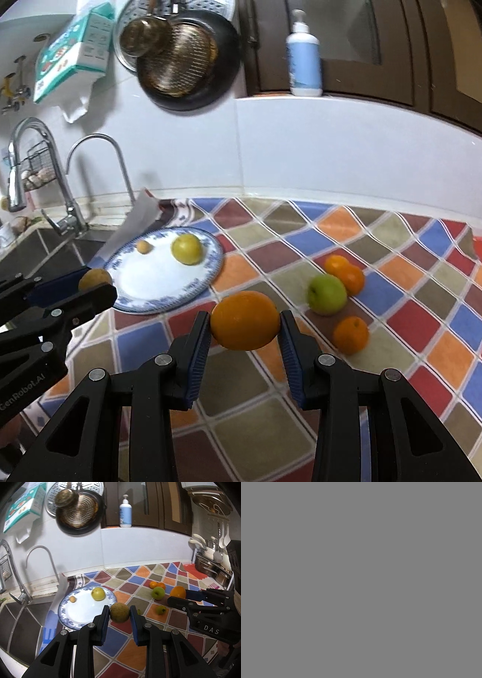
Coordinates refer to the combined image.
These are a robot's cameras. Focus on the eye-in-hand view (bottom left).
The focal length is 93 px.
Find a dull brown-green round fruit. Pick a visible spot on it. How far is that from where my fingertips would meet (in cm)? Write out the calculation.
Where the fingertips would meet: pixel (119, 608), depth ≈ 13.1 cm
Dull brown-green round fruit: pixel (119, 612), depth ≈ 10.6 cm
Forward = object depth − fingertip depth = 10.6 − 13.1 = -2.5 cm
Right of the fingertips ≈ 0.1 cm
Down from the fingertips ≈ -0.2 cm
Straight-line distance = √(forward² + right² + down²) = √((-2.5)² + 0.1² + (-0.2)²) = 2.5 cm
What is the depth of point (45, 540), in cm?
30.9
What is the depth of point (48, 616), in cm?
25.0
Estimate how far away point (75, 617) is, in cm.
26.3
